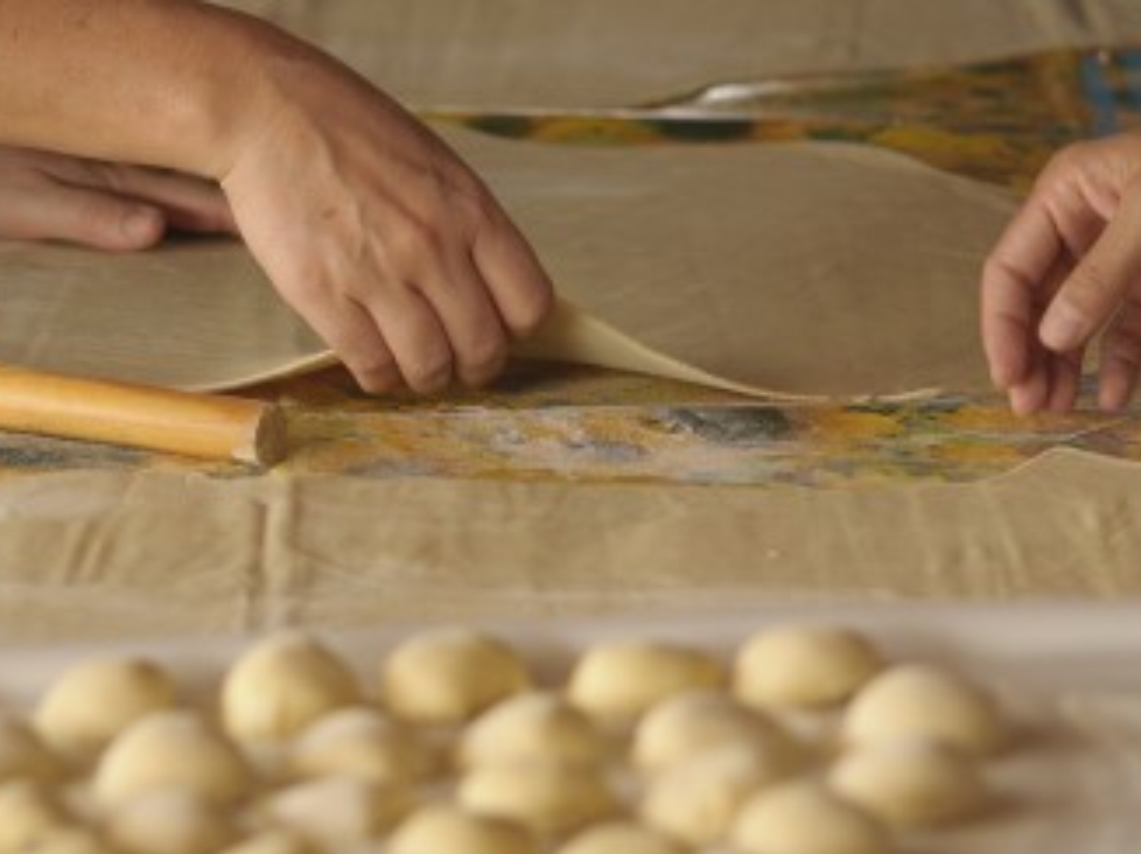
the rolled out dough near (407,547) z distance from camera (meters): 1.67
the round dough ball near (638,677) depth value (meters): 1.50
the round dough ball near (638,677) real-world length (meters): 0.05
